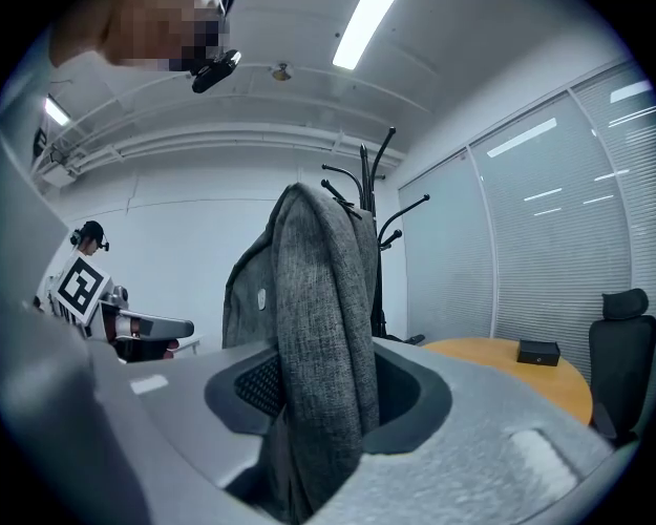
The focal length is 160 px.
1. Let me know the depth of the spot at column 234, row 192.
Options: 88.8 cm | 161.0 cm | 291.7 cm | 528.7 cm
161.0 cm
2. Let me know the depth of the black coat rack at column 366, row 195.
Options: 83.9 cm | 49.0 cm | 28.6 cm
49.0 cm
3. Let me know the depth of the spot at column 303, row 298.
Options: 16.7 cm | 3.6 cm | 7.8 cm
7.8 cm
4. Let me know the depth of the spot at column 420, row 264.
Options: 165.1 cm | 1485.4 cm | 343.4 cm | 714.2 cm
165.1 cm
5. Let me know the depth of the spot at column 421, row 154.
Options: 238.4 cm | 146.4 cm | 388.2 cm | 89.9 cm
146.4 cm
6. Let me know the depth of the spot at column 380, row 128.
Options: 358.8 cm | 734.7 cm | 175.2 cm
175.2 cm
